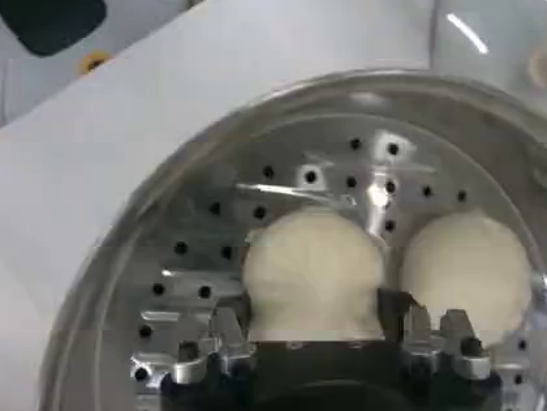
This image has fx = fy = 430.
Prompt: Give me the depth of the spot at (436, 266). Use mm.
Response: 220 mm

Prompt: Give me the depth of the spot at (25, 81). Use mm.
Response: 825 mm

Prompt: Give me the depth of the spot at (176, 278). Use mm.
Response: 232 mm

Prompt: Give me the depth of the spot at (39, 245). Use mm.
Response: 360 mm

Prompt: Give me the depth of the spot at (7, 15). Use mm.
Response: 803 mm

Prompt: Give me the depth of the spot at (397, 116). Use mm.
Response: 243 mm

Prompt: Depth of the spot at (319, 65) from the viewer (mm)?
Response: 400 mm

